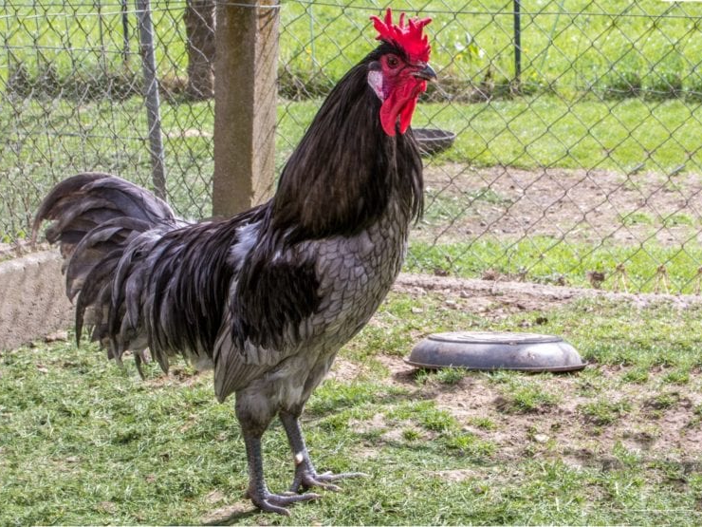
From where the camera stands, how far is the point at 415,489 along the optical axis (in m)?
3.92

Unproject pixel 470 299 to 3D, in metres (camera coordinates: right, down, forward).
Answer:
(0.74, 0.22, 6.05)

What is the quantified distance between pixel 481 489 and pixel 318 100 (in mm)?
6886

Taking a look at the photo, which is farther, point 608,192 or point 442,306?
point 608,192

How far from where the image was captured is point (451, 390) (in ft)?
15.9

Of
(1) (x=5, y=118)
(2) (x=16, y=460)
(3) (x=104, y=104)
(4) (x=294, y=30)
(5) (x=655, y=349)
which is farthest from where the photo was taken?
(4) (x=294, y=30)

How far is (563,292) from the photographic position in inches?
236

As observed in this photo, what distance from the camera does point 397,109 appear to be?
11.2 ft

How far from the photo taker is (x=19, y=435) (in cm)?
458

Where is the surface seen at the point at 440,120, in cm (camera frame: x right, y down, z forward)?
(92, -147, 1001)

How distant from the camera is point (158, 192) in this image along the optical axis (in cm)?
628

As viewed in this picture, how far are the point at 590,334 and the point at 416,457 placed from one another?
5.38ft

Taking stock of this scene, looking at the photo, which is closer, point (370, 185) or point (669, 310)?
point (370, 185)

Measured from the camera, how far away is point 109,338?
14.1ft

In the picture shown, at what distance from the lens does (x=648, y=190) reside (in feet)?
26.2

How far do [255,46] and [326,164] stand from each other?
229 cm

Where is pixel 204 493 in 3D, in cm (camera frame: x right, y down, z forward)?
(-61, 95, 403)

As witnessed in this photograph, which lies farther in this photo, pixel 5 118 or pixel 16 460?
pixel 5 118

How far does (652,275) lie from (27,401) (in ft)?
12.9

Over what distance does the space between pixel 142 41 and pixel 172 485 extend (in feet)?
10.1

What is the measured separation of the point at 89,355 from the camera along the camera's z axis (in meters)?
5.43

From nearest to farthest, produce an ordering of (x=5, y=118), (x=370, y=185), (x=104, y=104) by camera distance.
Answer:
(x=370, y=185), (x=5, y=118), (x=104, y=104)

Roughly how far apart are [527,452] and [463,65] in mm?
7569
